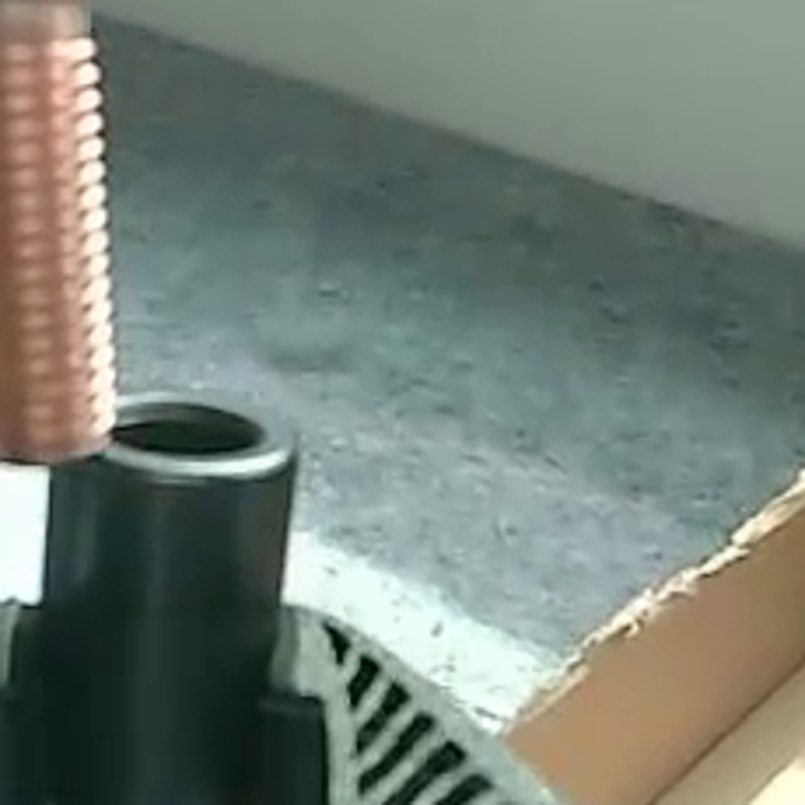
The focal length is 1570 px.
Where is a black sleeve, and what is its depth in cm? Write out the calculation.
Location: (162, 631)
Endpoints: (32, 640), (272, 659)
Apparent size = sqrt((272 - 32)^2 + (659 - 640)^2) = 241 px
Physical size ≈ 1.8 cm
Depth = focal length * physical size / apparent size = 1570 * 1.8 / 241 = 11.7 cm
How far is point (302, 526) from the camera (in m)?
0.351
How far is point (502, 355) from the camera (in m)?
0.419
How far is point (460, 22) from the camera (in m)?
0.533
